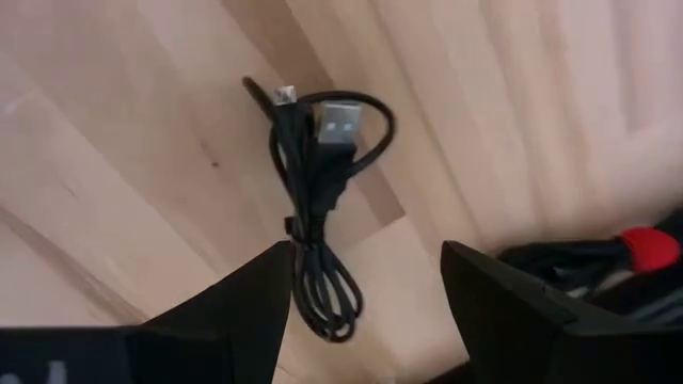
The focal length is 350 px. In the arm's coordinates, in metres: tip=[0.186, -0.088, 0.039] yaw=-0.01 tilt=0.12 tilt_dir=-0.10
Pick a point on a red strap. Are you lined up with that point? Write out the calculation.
Red strap: pixel (653, 245)
Where the gripper would land: (349, 195)
Offset right in the image ~ 0.150 m
Offset up in the image ~ -0.028 m
Image right, in the arm's axes = (cos(yaw), sin(yaw)) = (cos(-0.01), sin(-0.01)) = (1.000, -0.010)
Image up, in the arm's axes = (-sin(yaw), cos(yaw)) = (0.010, 1.000)
Move = offset right * image right + offset up * image up = 0.150 * (1.000, -0.010) + (-0.028) * (0.010, 1.000) = (0.150, -0.030) m
Target = tip + move = (0.186, -0.088) + (0.150, -0.030) = (0.336, -0.118) m
Distance to move = sqrt(0.150**2 + (-0.030)**2) = 0.153 m
Lined up (within 0.02 m)? 0.153 >= 0.02, so no
